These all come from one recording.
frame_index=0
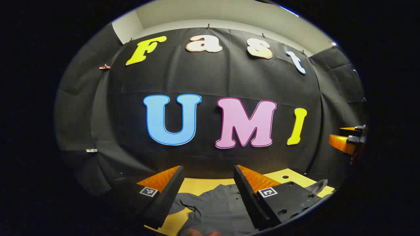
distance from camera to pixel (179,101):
52.1 cm
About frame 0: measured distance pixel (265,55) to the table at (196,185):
109.1 cm
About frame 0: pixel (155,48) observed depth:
48.0 cm
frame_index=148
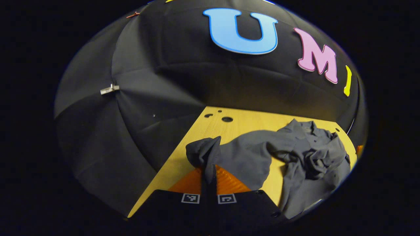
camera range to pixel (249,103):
51.4 cm
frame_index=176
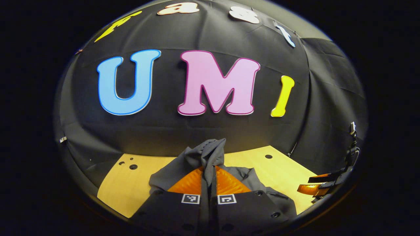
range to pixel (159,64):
32.1 cm
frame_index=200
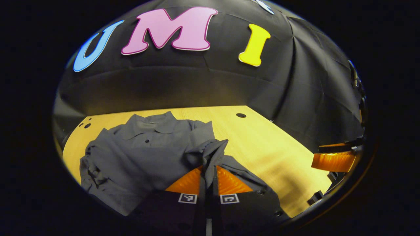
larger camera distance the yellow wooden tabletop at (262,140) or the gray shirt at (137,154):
the yellow wooden tabletop
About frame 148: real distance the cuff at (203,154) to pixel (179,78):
43.4 cm
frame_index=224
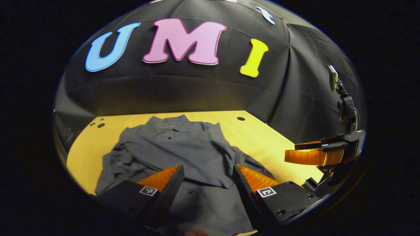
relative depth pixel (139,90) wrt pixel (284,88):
-17.2 cm
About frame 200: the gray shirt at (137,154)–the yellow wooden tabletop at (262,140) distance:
41.9 cm
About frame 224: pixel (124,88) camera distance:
37.5 cm
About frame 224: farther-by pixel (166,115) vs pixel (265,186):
46.8 cm
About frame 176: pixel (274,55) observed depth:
40.1 cm
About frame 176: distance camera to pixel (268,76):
44.2 cm
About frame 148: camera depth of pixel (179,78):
44.7 cm
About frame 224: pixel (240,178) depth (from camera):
9.9 cm
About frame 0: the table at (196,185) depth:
53.6 cm
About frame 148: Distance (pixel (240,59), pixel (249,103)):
26.4 cm
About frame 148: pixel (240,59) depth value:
34.9 cm
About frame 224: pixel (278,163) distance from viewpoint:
32.4 cm
